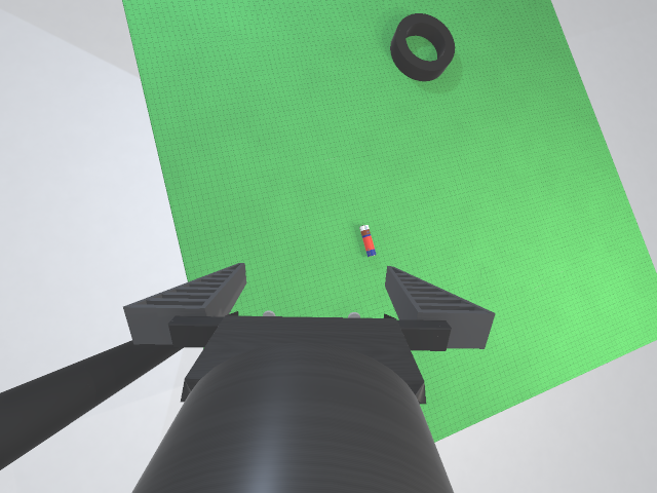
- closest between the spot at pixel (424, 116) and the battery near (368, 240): the battery near (368, 240)
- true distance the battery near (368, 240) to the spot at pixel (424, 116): 261 millimeters
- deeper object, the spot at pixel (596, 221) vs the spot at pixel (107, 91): the spot at pixel (107, 91)
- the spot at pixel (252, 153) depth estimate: 385 millimeters
